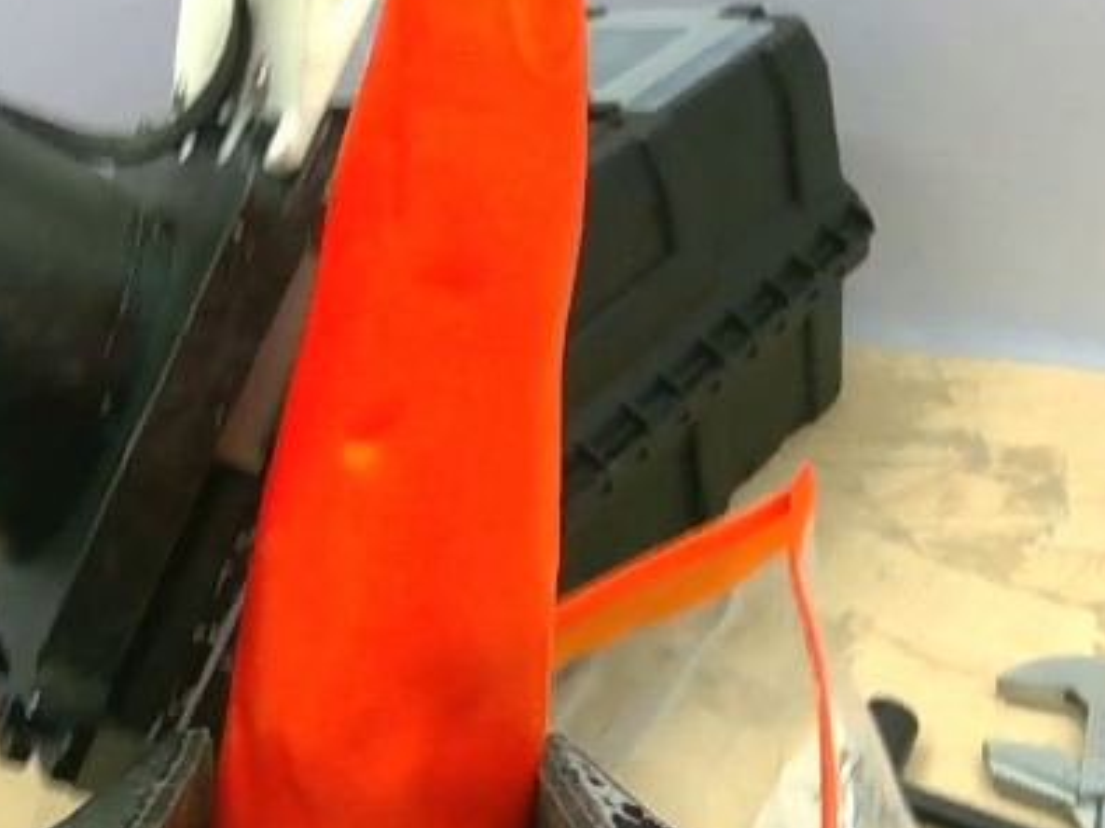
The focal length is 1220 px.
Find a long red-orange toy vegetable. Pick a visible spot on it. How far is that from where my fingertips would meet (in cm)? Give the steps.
Where the fingertips would meet: at (368, 763), depth ≈ 14.6 cm
Long red-orange toy vegetable: at (387, 711), depth ≈ 11.2 cm
Forward = object depth − fingertip depth = 11.2 − 14.6 = -3.4 cm
Right of the fingertips ≈ 0.2 cm
Down from the fingertips ≈ -1.3 cm
Distance = √(forward² + right² + down²) = √((-3.4)² + 0.2² + (-1.3)²) = 3.6 cm
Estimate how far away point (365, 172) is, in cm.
11.0
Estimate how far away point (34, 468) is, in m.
0.157
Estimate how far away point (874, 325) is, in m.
0.703
